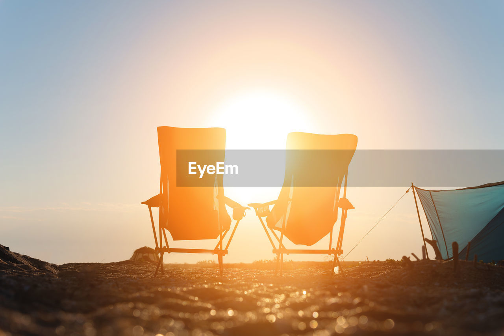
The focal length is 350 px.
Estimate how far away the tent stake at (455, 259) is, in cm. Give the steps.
Edges: (454, 241), (457, 272)
Real span ≈ 23.2 cm
Apparent span = √((457 - 454)² + (272 - 241)²) = 31 px
Depth = focal length × real span / apparent span = 350 × 23.2 / 31 = 261.9 cm
